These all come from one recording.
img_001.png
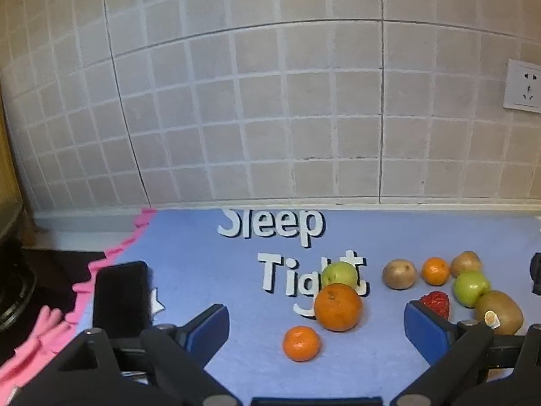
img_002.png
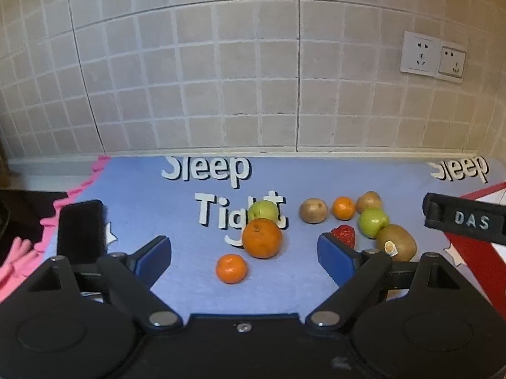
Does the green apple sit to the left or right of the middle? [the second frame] right
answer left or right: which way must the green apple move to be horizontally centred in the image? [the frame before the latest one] left
